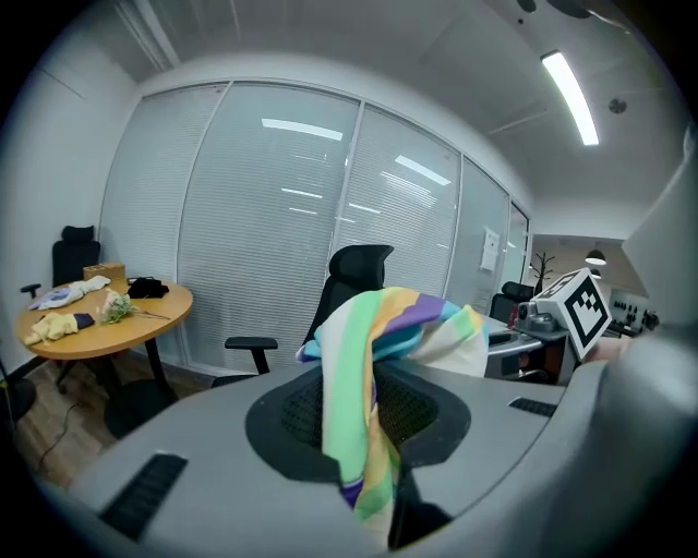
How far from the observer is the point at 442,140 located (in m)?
1.169

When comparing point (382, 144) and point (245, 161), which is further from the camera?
point (382, 144)

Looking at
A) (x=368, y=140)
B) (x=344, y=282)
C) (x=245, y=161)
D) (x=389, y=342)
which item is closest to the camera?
(x=389, y=342)

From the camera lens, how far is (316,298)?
1.119 meters

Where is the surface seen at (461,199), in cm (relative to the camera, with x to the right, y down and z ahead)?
(109.1, -76.7, 133.3)

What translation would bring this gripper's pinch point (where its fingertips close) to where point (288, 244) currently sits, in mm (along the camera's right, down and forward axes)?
(-402, -271, 900)

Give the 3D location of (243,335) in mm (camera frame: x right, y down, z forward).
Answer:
(-748, 401, 1013)

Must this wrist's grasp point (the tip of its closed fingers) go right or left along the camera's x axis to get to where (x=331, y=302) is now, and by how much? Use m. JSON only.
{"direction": "left", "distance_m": 0.086}

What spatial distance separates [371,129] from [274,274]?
130.7 centimetres

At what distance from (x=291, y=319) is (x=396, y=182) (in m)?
1.280

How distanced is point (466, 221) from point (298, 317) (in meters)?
1.752

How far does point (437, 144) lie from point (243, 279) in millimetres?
1990

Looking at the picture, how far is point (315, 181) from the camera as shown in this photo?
0.985 metres

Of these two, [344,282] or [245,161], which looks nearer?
[344,282]

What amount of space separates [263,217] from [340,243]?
0.532 meters

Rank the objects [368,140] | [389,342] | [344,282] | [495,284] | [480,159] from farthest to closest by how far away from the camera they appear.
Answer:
[495,284]
[480,159]
[368,140]
[344,282]
[389,342]

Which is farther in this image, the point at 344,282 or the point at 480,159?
the point at 480,159

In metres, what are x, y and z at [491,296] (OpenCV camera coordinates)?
(1.798, 0.236, 1.710)

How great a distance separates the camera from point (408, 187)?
3.829 ft

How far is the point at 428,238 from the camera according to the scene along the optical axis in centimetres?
128.5

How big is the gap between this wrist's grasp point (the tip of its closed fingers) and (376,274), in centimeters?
36.2

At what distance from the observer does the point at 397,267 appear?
1.243m

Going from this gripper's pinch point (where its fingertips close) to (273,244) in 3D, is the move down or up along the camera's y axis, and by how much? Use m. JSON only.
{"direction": "up", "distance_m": 0.269}

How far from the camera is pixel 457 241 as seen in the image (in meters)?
1.380

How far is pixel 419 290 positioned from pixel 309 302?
905 millimetres

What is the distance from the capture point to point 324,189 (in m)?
1.010

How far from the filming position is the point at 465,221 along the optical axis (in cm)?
138.2
